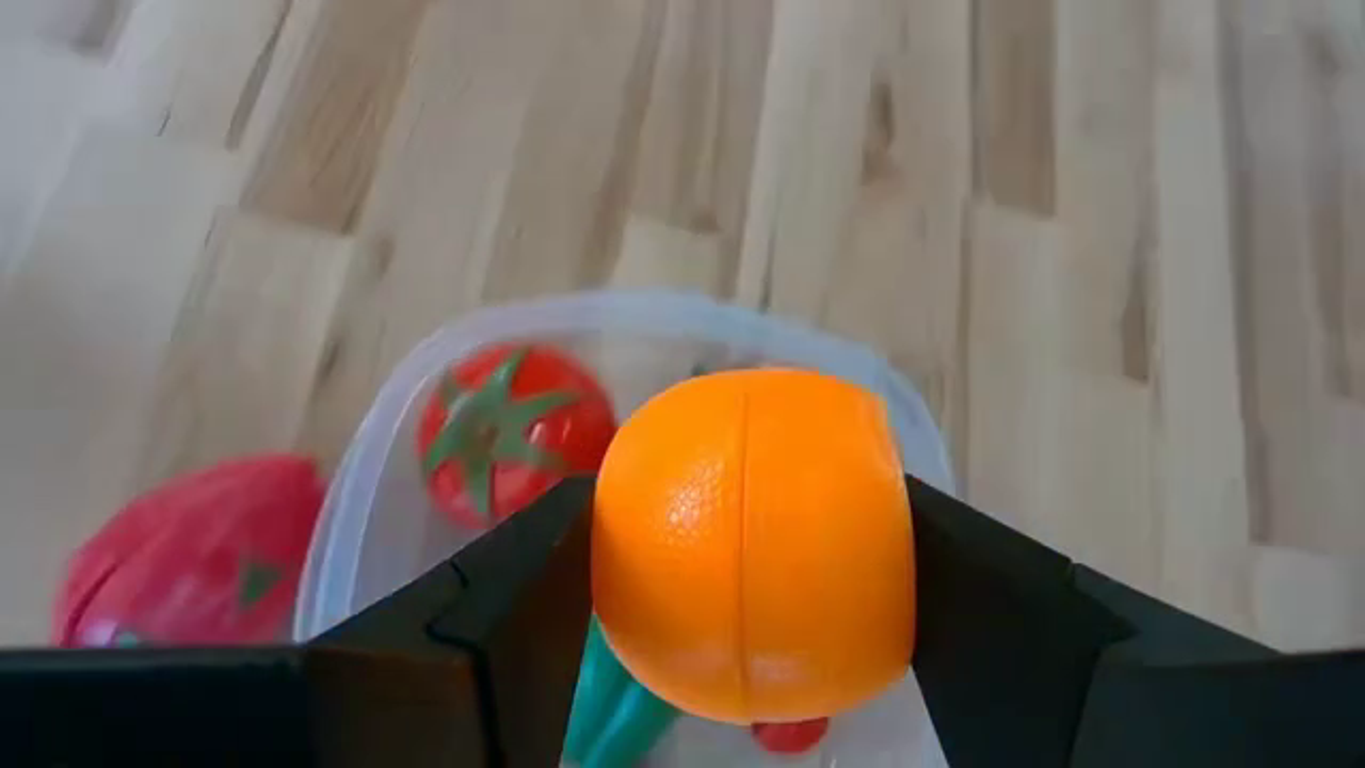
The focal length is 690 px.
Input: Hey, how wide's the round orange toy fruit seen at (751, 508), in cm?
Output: Around 4.2 cm, I'd say.
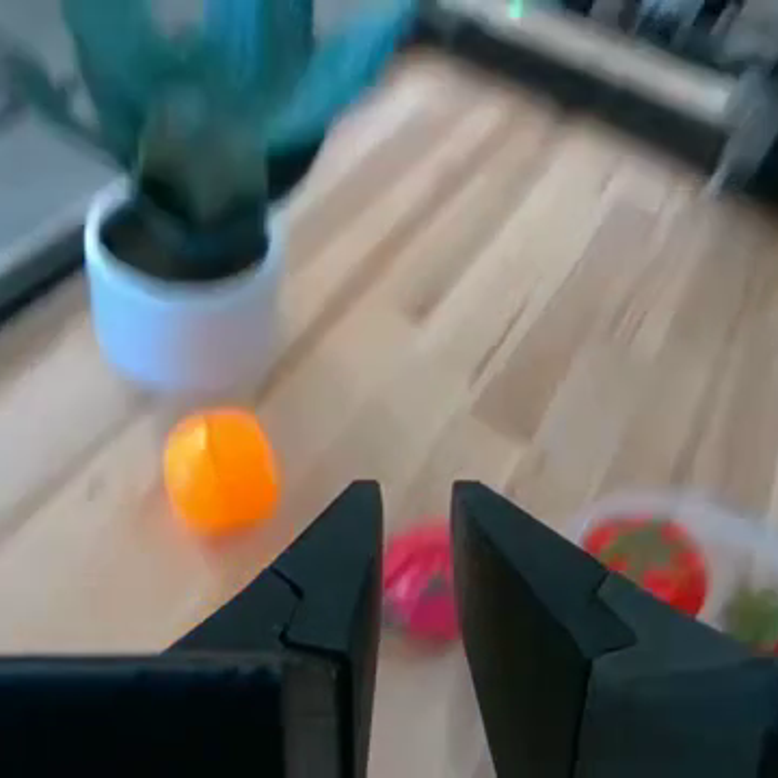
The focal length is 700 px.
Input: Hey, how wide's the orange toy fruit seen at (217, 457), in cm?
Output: Around 4.8 cm, I'd say.
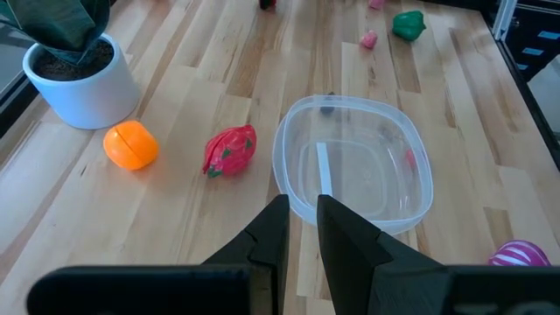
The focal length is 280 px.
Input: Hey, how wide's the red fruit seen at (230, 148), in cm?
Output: Around 5.6 cm, I'd say.
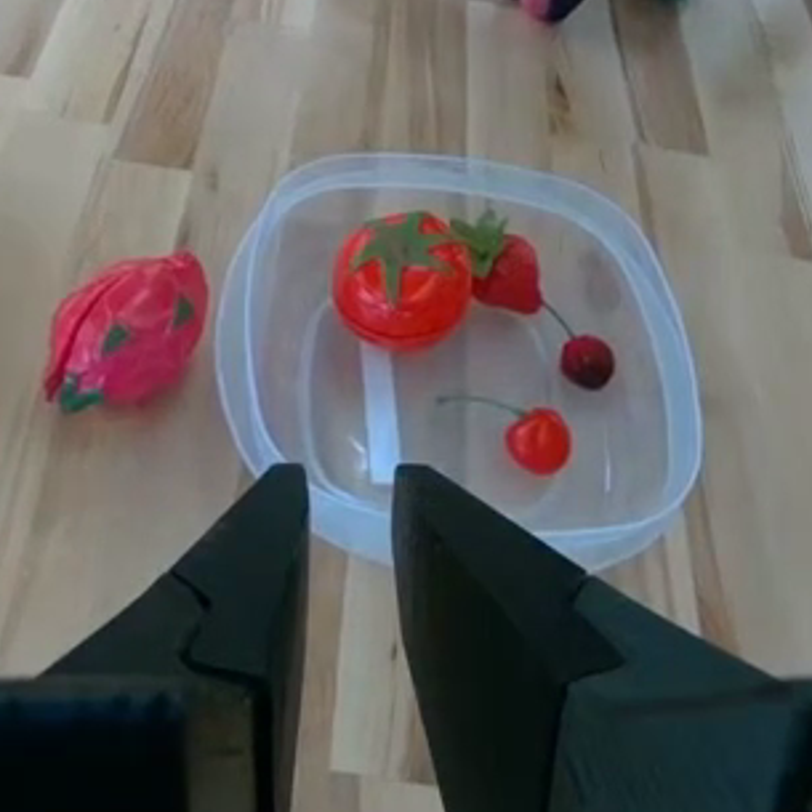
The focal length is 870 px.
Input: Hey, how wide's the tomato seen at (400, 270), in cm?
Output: Around 5.4 cm, I'd say.
